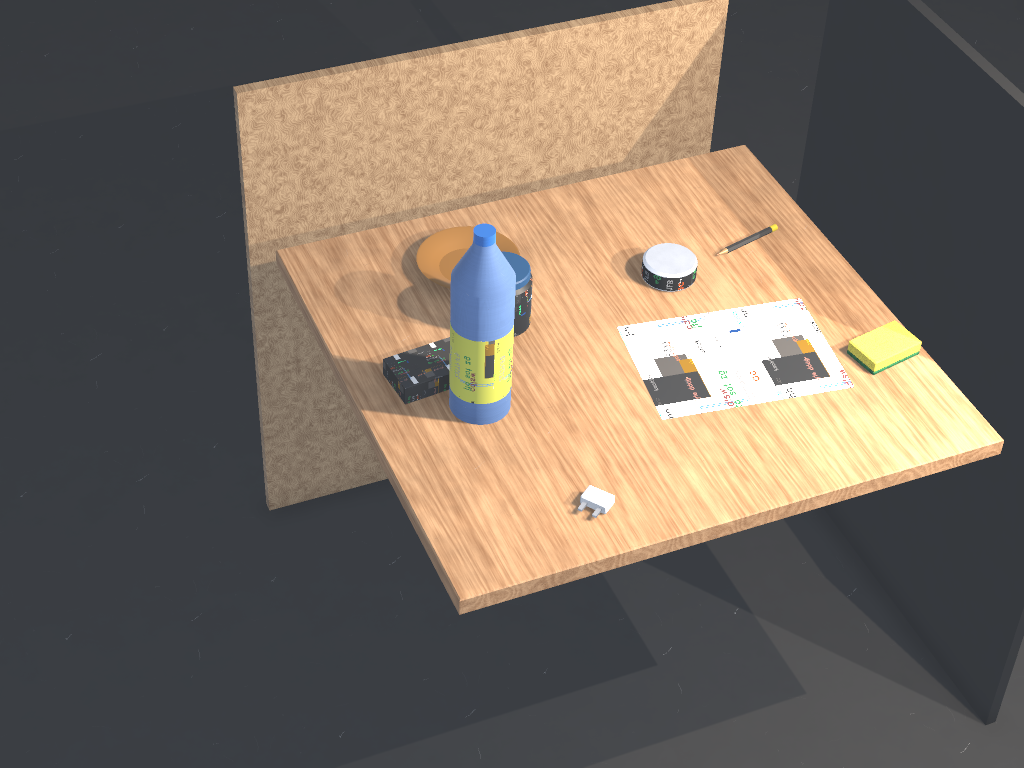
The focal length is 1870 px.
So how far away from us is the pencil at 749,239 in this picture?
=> approx. 297 cm
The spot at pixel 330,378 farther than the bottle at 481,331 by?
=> approx. 80 cm
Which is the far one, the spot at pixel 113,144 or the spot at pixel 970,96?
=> the spot at pixel 113,144
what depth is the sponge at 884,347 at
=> approx. 276 cm
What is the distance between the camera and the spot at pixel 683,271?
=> approx. 286 cm
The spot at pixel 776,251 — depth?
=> approx. 296 cm
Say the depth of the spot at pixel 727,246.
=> approx. 295 cm
